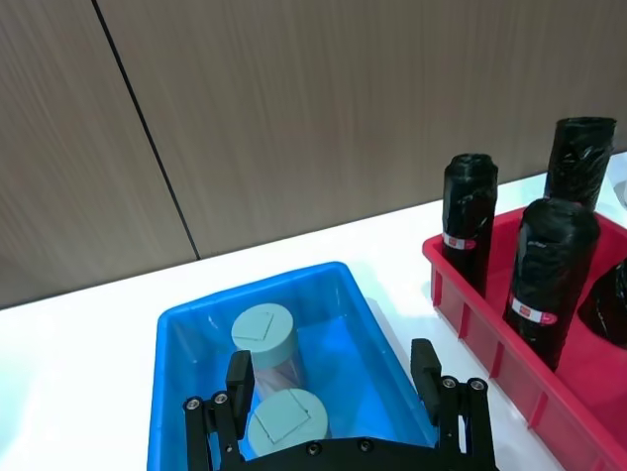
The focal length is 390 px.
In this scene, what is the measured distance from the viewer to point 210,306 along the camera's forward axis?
35.3 cm

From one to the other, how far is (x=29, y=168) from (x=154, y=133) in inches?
5.17

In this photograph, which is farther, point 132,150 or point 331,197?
point 331,197

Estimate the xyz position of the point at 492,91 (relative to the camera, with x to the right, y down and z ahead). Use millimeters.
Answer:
(227, -182, 487)

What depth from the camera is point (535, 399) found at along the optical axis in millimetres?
278

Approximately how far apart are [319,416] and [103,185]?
34.5cm

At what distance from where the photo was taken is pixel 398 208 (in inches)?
21.62

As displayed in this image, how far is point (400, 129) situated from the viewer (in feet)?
1.584

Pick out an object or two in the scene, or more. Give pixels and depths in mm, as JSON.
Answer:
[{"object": "blue box", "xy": [334, 285], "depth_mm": 382}]

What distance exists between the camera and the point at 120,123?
40.1cm

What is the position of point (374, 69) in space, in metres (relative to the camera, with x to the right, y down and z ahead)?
(0.070, -0.188, 0.438)

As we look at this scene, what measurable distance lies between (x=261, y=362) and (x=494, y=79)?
0.433 m

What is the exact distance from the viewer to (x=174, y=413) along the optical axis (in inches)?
11.40

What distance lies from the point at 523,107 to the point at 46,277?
640 mm

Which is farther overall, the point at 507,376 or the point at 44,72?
the point at 44,72

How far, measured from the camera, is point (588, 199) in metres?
0.346

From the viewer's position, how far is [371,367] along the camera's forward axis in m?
0.335

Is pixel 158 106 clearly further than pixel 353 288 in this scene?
Yes
